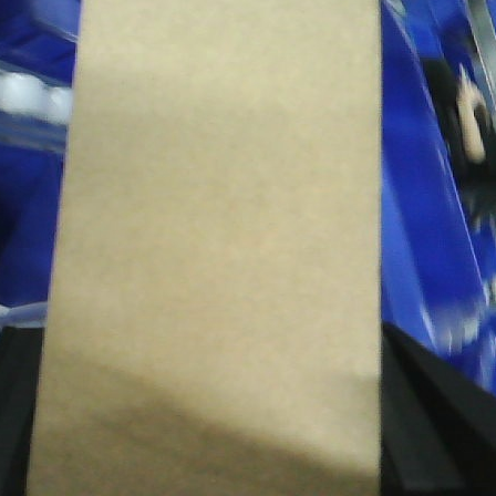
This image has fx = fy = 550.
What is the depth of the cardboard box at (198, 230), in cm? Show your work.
Real span ≈ 5.2 cm
Endpoints: (59, 230), (380, 230)
Span in the image = 380 − 59 = 321 px
Distance = focal length × real span ÷ span in the image = 550 × 5.2 ÷ 321 = 8.9 cm
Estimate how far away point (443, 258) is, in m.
0.83
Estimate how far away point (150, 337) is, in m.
0.09
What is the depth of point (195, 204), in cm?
8.9
